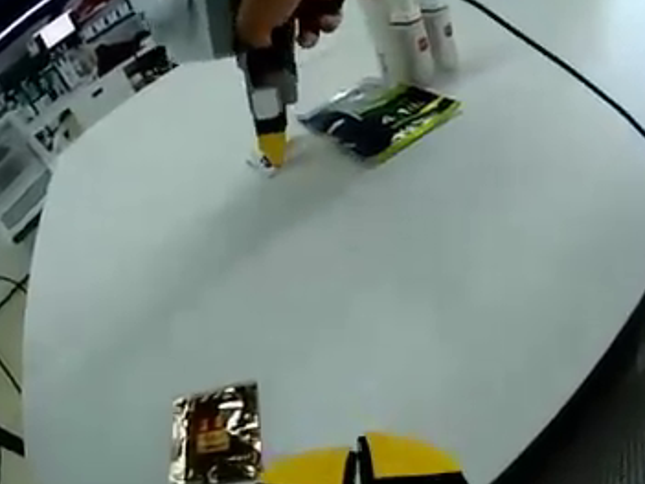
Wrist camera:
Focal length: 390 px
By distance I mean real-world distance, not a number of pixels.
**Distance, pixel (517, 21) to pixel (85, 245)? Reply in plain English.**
Straight line: 72.0 centimetres.

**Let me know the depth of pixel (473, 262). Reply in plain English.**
23.0 centimetres.

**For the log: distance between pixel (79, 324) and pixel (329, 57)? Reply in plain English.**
roughly 51.2 centimetres

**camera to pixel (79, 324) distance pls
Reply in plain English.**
Depth: 32.8 centimetres.

